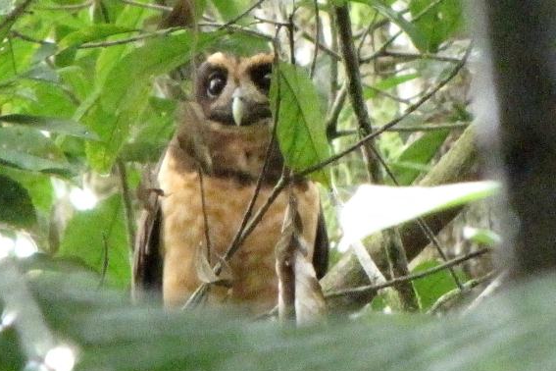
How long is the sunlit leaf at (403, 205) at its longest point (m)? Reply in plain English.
The true length of the sunlit leaf at (403, 205), not its pixel size, is 0.19 m.
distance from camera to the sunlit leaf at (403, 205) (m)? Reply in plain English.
The depth at the sunlit leaf at (403, 205) is 1.95 m.
